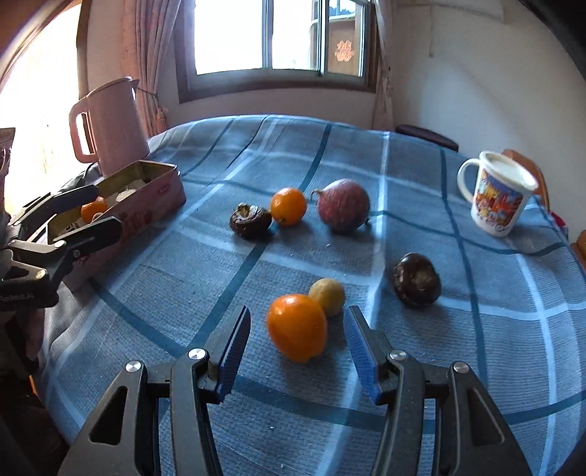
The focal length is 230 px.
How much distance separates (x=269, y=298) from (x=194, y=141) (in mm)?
405

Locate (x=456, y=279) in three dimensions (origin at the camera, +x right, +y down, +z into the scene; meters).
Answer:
(0.152, 0.026, 0.171)

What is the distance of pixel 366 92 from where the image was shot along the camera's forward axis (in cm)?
167.6

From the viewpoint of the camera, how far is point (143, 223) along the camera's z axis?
21.9 cm

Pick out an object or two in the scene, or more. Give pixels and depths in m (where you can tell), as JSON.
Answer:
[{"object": "pink jug", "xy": [110, 125]}, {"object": "small yellow fruit", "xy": [328, 296], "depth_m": 0.141}, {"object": "white printed mug", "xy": [498, 192]}, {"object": "purple-red fruit", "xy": [343, 205], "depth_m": 0.189}, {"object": "pink tin", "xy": [154, 205], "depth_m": 0.224}]

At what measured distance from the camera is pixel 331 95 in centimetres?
148.3

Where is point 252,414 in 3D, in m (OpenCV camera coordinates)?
(-0.024, 0.091, 0.101)

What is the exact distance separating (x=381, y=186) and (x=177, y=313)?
28.4 centimetres

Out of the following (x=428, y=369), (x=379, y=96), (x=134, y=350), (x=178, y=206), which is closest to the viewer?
(x=428, y=369)

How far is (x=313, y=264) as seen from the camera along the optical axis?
18.5 centimetres

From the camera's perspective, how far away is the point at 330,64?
1.386 metres

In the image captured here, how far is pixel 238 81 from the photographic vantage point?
1020 mm

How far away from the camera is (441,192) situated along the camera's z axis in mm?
286

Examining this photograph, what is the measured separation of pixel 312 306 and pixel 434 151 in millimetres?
350

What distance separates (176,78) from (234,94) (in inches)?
14.75

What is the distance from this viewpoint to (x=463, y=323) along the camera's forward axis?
0.454 ft

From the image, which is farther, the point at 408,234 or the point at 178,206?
the point at 178,206

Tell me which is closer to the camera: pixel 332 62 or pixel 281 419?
pixel 281 419
